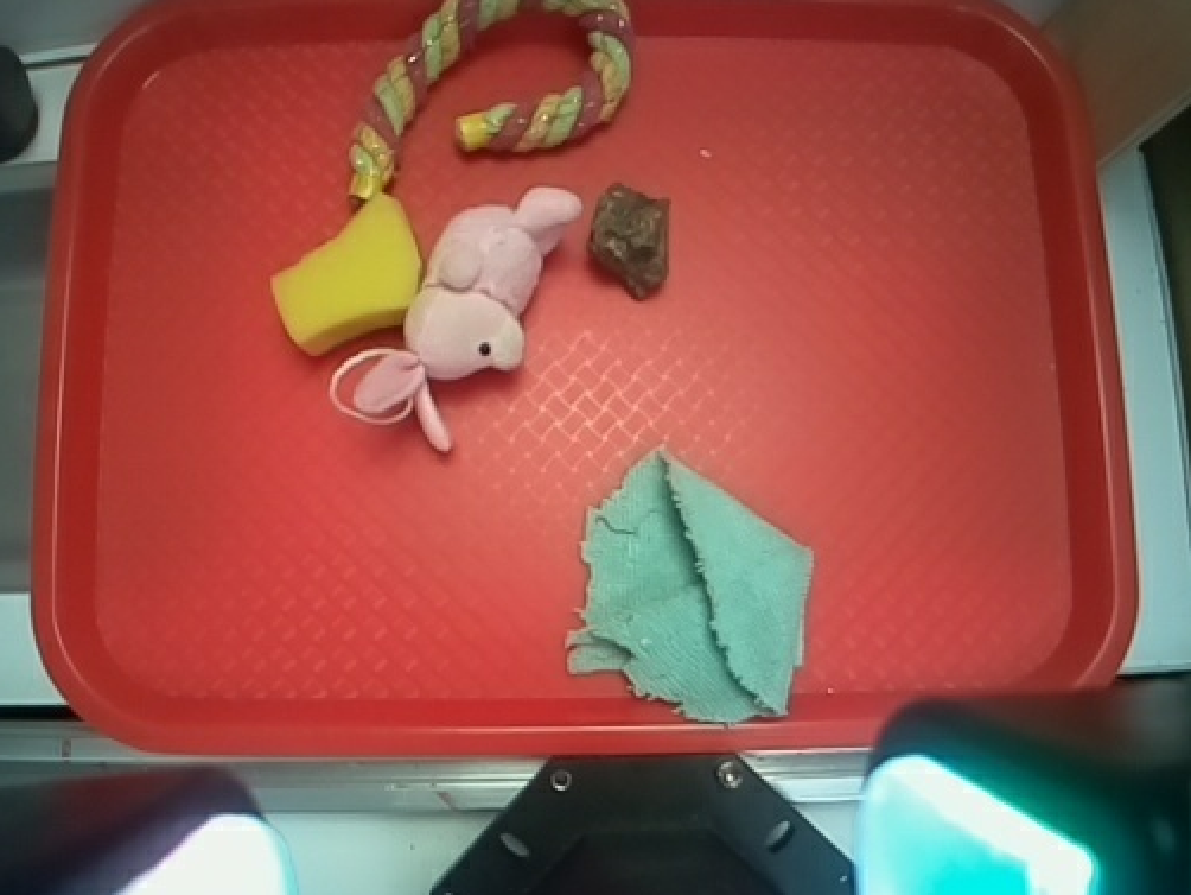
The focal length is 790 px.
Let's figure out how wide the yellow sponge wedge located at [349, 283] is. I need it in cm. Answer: 3.6cm
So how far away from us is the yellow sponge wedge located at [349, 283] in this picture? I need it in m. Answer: 0.270m
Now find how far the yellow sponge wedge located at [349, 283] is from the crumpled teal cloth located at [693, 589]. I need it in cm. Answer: 16.2cm
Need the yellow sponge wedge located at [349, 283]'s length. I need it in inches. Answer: 2.2in
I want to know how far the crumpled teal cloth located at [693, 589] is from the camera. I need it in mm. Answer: 281mm
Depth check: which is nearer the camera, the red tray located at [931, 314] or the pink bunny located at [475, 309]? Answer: the pink bunny
